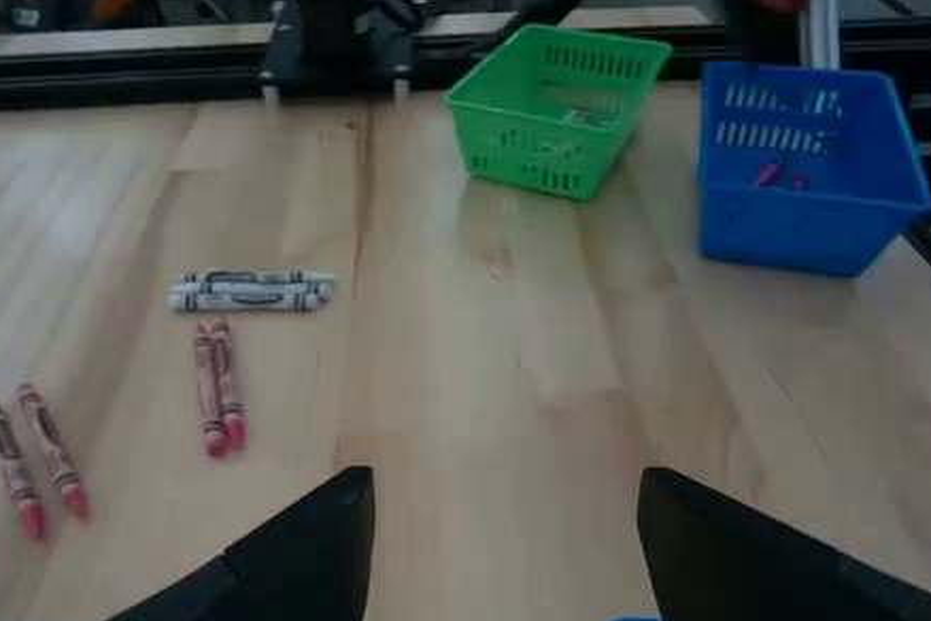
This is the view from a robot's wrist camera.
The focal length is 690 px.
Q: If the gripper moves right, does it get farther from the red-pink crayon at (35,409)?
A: Yes.
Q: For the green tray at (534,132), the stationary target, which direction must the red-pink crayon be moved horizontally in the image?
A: Right.
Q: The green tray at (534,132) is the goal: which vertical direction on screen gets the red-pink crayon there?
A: Up.
